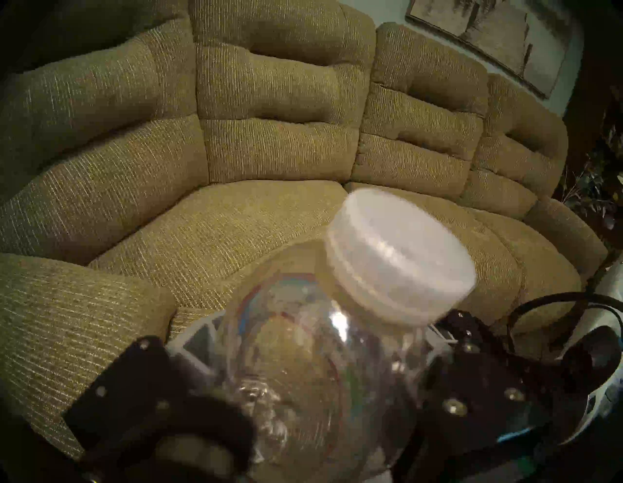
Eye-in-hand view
Quick one: depth of the point at [232, 40]?
A. 23.6 inches
B. 33.5 inches
C. 47.5 inches
D. 16.7 inches
A
Give me the range from the camera to the point at [474, 172].
A. 64.8 inches
B. 42.6 inches
B
Estimate how far from the lens the point at [170, 176] is.
A. 22.1 inches
B. 60.1 inches
C. 99.2 inches
D. 36.4 inches
A
please estimate depth for the point at [481, 280]
A. 56.9 inches
B. 252.1 inches
C. 27.0 inches
D. 119.7 inches
C
Let me know the depth of the point at [114, 103].
A. 113.9 inches
B. 15.7 inches
C. 30.4 inches
D. 58.9 inches
B
I want to know how far the point at [535, 203] is from the camera.
A. 29.3 inches
B. 70.4 inches
C. 19.0 inches
D. 45.5 inches
D
